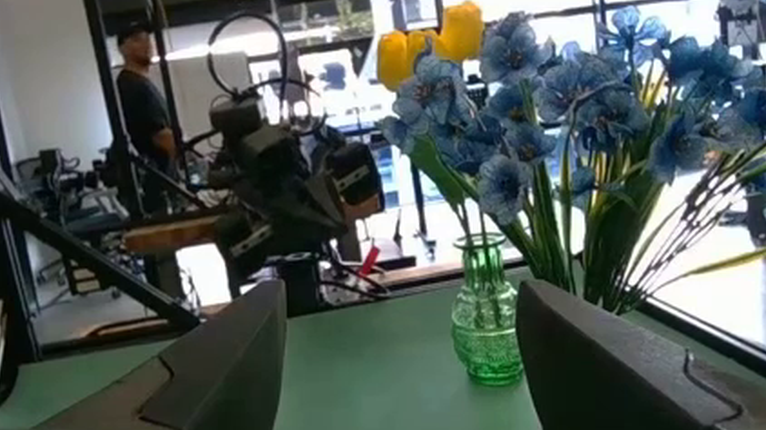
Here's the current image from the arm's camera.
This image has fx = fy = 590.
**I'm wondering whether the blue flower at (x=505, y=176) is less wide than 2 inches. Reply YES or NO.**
YES

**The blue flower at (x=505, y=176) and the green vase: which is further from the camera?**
The green vase

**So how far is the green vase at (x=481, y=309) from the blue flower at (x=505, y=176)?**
Roughly 10.8 inches

